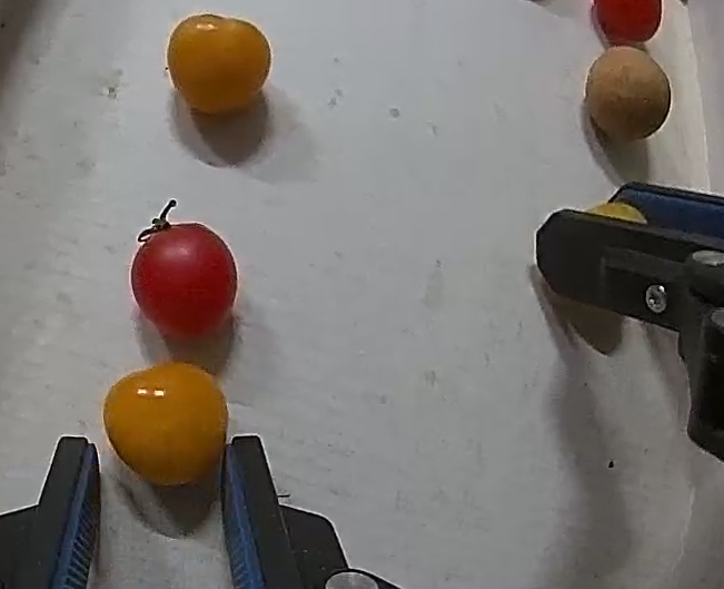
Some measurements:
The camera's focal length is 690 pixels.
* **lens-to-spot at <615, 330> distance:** 0.167 m.
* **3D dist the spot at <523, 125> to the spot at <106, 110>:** 0.104 m.
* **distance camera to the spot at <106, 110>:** 0.138 m.
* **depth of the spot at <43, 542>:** 0.082 m.
